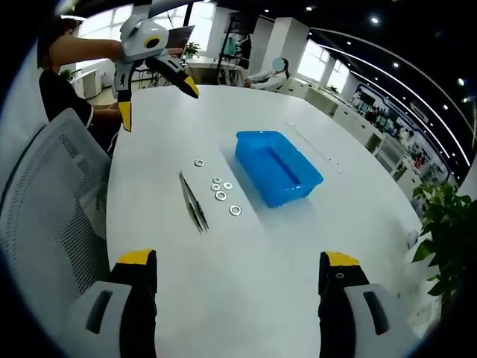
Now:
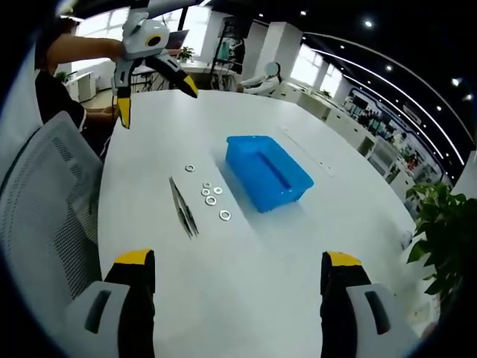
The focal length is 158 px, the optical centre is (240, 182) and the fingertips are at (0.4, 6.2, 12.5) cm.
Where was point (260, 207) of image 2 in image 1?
[270, 203]
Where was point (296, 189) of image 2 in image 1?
[305, 185]
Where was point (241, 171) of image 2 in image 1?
[250, 167]
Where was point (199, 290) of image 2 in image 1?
[206, 286]
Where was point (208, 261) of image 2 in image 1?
[217, 257]
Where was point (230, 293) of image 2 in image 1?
[238, 289]
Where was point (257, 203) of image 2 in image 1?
[267, 199]
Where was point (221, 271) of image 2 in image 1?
[230, 267]
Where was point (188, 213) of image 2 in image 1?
[198, 208]
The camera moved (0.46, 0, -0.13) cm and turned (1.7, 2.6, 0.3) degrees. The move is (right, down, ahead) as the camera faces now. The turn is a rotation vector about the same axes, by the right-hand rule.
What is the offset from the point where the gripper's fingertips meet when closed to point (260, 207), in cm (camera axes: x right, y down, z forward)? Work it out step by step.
Same point in image 1: (270, 203)
Lens distortion: small
With the camera's turn undone = (270, 203) rotated by (-1.7, -2.6, -0.3) degrees = (263, 207)
Shift in x = 263 - 260 = 3 px, too small to triangulate
Depth: about 26.1 cm
Right of the camera: about 3.4 cm
Down from the camera: about 4.3 cm
From the fingertips = (right, down, depth) - fingertips = (3.4, 4.3, 26.1) - (0.4, 6.2, 12.5) = (3.0, -1.9, 13.6) cm
If I closed now, would that point be between the fingertips? no
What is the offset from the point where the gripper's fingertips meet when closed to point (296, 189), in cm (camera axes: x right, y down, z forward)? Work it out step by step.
Same point in image 1: (305, 185)
Lens distortion: small
With the camera's turn undone = (305, 185) rotated by (-1.7, -2.6, -0.3) degrees = (297, 189)
Shift in x = 297 - 296 = 1 px, too small to triangulate
Depth: about 25.2 cm
Right of the camera: about 9.4 cm
Down from the camera: about 1.1 cm
From the fingertips = (right, down, depth) - fingertips = (9.4, 1.1, 25.2) - (0.4, 6.2, 12.5) = (9.0, -5.1, 12.7) cm
If I closed now, would that point be between the fingertips? no
